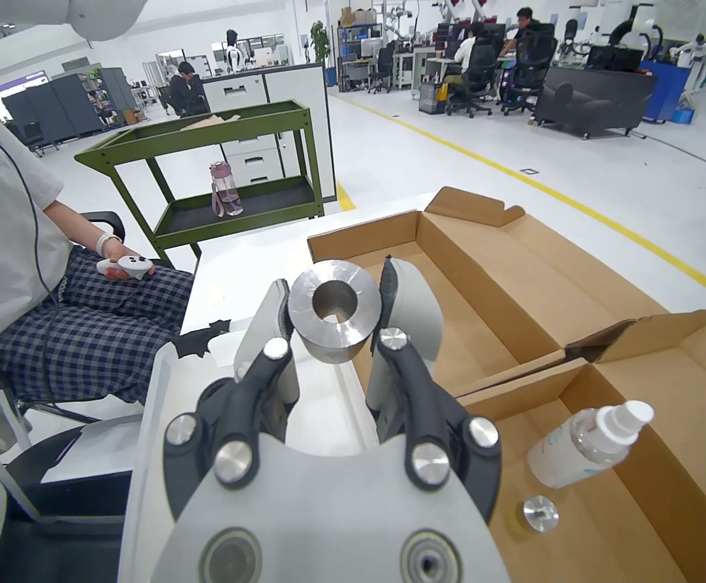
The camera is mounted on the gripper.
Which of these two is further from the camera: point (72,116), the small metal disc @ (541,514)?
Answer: Point (72,116)
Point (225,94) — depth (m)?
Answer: 1.542m
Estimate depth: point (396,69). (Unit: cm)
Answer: 516.5cm
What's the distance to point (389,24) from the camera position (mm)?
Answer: 4848mm
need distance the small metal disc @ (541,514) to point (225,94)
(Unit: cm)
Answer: 207.0cm
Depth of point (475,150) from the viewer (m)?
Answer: 2.590m
